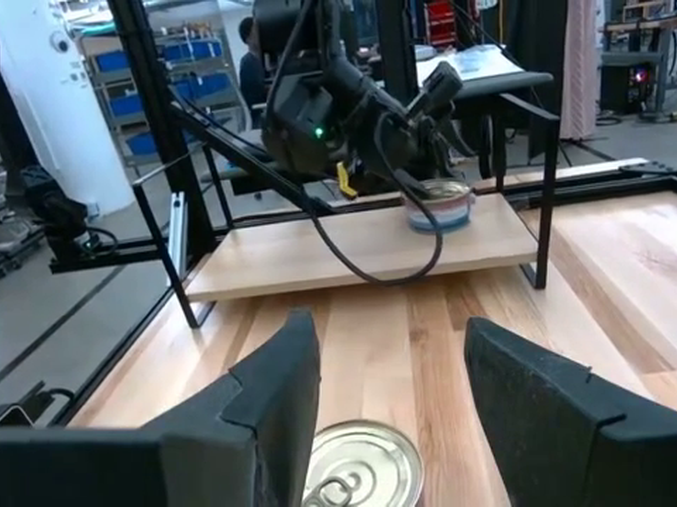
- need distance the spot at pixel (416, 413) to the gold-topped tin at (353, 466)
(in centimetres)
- They're about 9.9 centimetres apart.
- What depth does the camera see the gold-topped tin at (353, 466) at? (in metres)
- 0.275 metres or so.
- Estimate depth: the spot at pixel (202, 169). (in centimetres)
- About 70.2 centimetres.
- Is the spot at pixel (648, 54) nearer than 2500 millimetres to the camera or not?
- No
